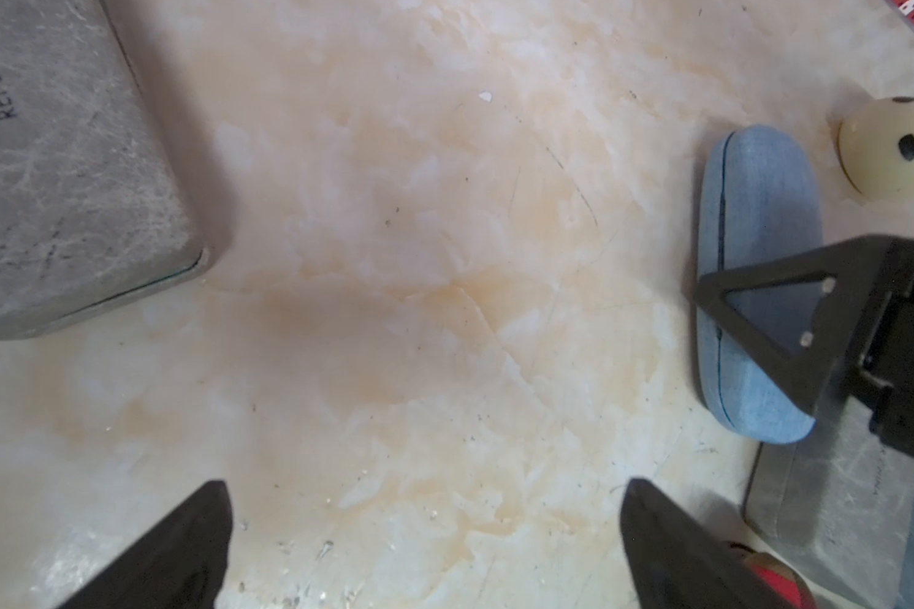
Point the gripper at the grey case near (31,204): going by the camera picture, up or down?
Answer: up
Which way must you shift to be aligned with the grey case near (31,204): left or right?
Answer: left
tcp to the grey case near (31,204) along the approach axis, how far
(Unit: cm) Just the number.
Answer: 4.7
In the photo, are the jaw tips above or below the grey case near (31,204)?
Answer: below
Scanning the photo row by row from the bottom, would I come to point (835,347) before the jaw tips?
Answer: no
